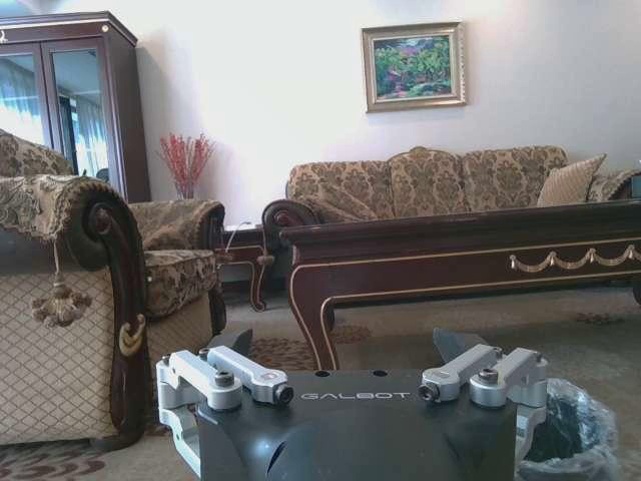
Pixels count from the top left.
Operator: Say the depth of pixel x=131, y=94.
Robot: 2.985 metres
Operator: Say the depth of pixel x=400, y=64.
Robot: 3.128 metres
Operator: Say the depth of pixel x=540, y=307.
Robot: 1.998 metres
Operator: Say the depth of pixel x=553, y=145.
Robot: 2.909 metres
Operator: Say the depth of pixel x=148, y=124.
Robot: 3.181 metres
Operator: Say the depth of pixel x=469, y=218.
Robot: 1.006 metres
